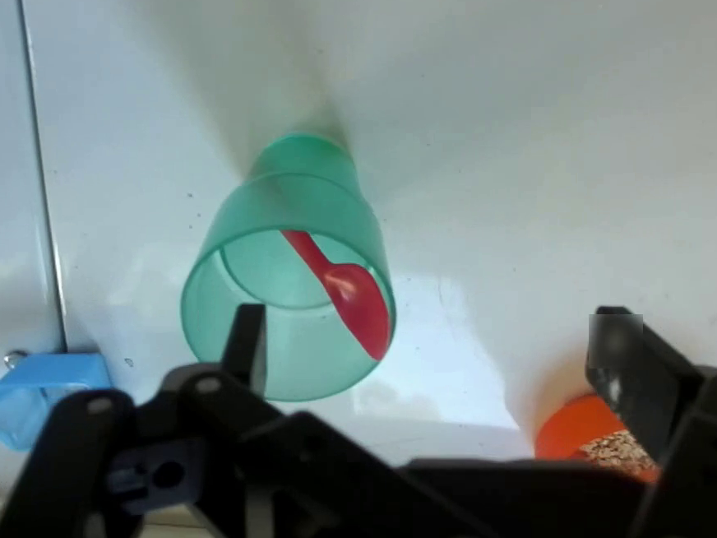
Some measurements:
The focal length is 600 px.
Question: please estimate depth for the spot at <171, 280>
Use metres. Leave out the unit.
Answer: 0.400

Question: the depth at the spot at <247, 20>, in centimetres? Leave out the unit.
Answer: 31.5

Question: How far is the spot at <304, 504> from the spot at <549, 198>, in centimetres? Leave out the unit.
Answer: 32.8

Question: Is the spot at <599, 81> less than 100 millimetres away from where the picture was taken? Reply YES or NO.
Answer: NO

